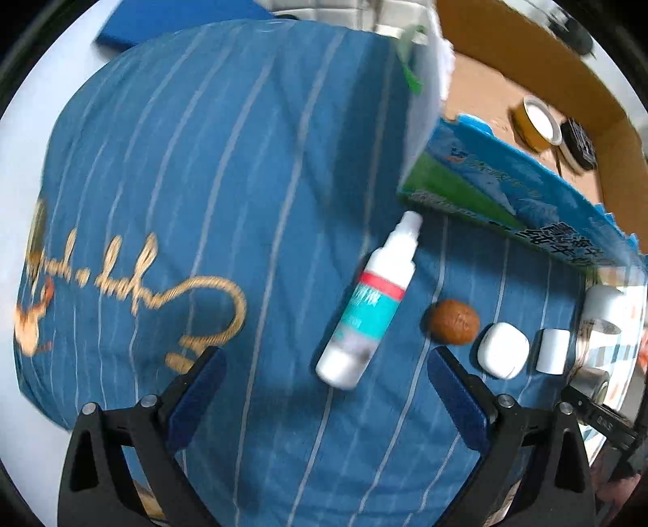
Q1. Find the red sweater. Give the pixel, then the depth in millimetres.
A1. I can't see the red sweater here.

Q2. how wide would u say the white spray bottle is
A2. Edge to edge, the white spray bottle spans 31 mm.

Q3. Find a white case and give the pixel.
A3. <502, 351>

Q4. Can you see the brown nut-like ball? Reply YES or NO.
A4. YES

